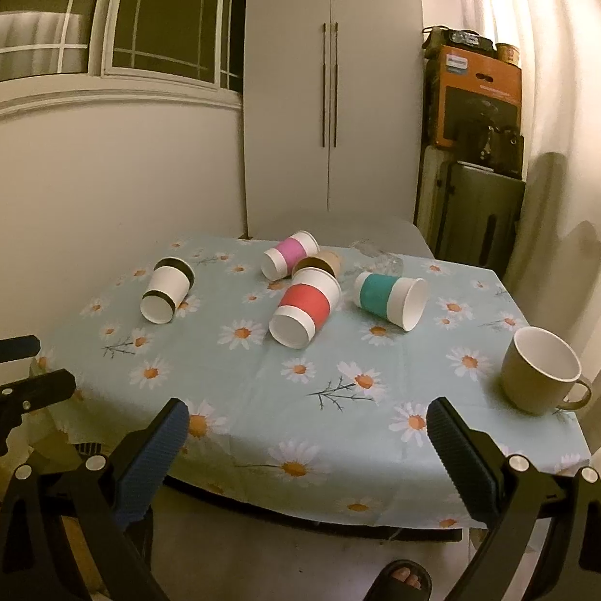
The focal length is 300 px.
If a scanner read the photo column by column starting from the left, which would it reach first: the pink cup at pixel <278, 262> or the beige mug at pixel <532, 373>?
the pink cup
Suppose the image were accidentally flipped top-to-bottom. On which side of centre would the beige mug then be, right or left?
right
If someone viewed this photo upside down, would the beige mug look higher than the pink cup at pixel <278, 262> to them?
yes
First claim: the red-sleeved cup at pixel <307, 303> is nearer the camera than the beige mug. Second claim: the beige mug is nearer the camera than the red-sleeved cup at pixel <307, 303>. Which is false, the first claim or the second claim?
the first claim
